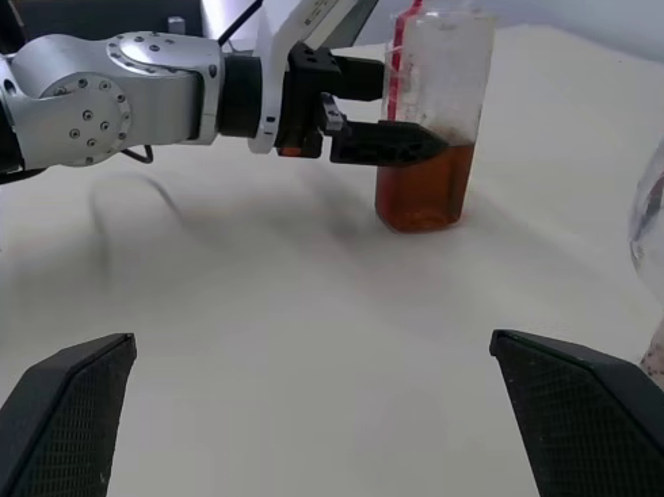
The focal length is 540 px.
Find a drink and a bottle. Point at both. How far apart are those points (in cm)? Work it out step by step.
Drink: pixel (420, 197), depth ≈ 36.6 cm
Bottle: pixel (438, 56), depth ≈ 31.4 cm
Gap in the image plane ≈ 7.4 cm
Depth gap = 36.6 - 31.4 = 5.2 cm
Total distance = √(gap in the image plane² + depth gap²) = √(7.4² + 5.2²) = 9.0 cm
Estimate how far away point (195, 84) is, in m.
0.32
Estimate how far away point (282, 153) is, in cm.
35.9
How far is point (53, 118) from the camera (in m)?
0.29
